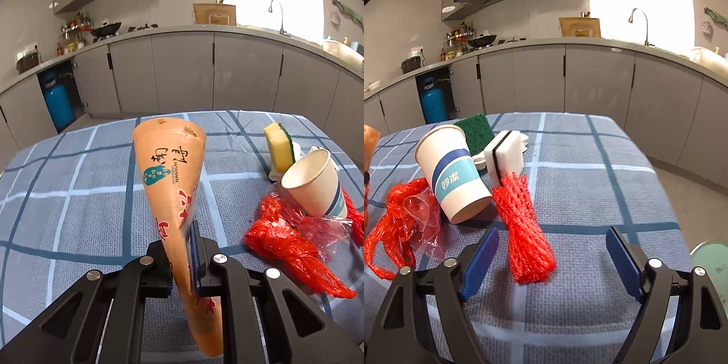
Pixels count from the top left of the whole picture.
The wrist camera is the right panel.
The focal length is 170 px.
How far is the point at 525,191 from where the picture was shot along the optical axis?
6.61 inches

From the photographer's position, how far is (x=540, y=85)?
1.084 m

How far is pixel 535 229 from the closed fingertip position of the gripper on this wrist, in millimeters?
14

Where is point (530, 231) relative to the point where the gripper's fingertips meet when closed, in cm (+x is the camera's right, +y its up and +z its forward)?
(-1.7, 0.0, -0.1)

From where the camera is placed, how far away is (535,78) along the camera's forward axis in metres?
1.063

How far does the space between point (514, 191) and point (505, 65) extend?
4.374 feet

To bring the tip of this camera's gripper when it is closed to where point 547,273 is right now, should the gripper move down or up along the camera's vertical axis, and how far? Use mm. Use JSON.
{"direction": "down", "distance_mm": 25}

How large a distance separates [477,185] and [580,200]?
11.1 centimetres

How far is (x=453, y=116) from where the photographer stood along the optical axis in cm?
173.2

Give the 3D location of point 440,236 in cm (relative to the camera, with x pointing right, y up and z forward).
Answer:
(-10.3, -5.3, 13.9)

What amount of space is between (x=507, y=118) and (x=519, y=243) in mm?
330

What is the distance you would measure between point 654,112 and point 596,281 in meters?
1.048

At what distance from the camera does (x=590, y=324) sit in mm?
93

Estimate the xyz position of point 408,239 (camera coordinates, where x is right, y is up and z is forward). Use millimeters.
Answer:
(-138, -56, 125)

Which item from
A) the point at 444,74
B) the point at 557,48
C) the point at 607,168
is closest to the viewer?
the point at 607,168

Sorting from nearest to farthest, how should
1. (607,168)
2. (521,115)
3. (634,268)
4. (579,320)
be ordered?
(634,268), (579,320), (607,168), (521,115)

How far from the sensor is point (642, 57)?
65.8 cm

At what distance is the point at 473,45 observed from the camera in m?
1.230

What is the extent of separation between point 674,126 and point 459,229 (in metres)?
1.140

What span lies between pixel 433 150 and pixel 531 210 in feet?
0.369

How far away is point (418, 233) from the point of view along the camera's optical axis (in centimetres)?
13.2

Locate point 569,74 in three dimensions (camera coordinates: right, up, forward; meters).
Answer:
(0.143, 0.682, 0.945)

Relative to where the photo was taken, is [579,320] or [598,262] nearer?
[579,320]

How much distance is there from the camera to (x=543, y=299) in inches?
4.43

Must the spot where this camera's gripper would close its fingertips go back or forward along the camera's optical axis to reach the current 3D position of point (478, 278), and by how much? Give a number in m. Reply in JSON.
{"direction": "back", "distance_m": 0.053}

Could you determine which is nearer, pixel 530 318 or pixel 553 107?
pixel 530 318

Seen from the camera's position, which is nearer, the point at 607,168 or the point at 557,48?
the point at 607,168
